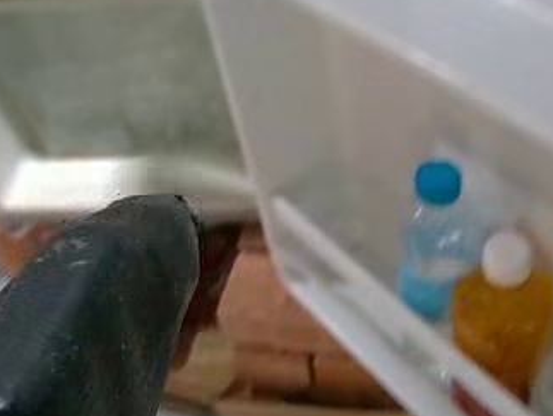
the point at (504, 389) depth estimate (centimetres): 45.6
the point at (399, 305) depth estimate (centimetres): 52.2
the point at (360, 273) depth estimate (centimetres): 54.8
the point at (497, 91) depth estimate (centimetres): 31.2
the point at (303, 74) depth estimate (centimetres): 52.3
